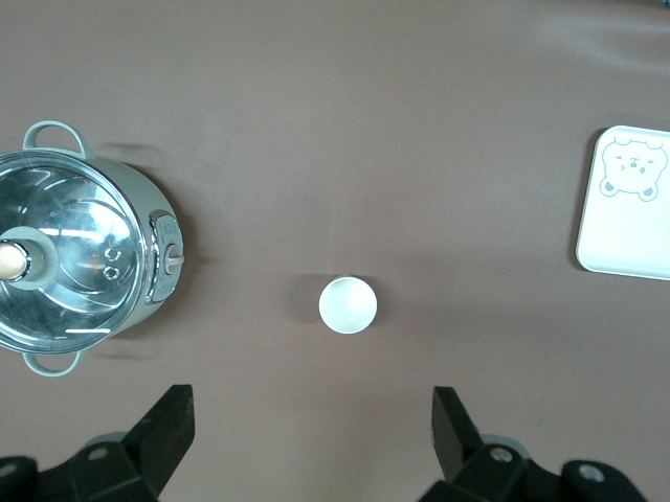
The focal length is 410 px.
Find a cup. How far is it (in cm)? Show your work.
Pixel: (348, 303)
Endpoints: (317, 305), (377, 305)
Apparent span = 377 - 317 = 60 px
Real span: about 8.0 cm
Depth = focal length * real span / apparent span = 410 * 8.0 / 60 = 54.7 cm
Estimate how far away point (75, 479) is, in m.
0.095
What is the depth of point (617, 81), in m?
0.601
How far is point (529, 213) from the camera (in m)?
0.619
